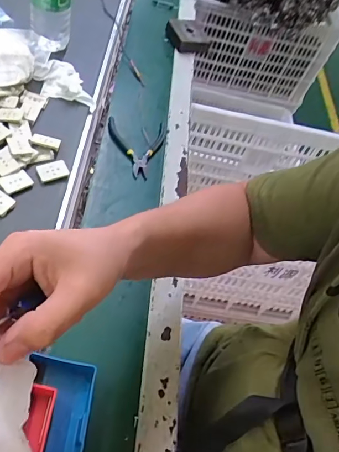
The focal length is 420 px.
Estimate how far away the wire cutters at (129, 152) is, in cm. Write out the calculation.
Opposite edges: (110, 116), (145, 179)
Actual size ≈ 11.3 cm
Size in pixels = √((145 − 110)² + (179 − 116)²) = 72 px
Depth = focal length × actual size / size in pixels = 420 × 11.3 / 72 = 65.9 cm
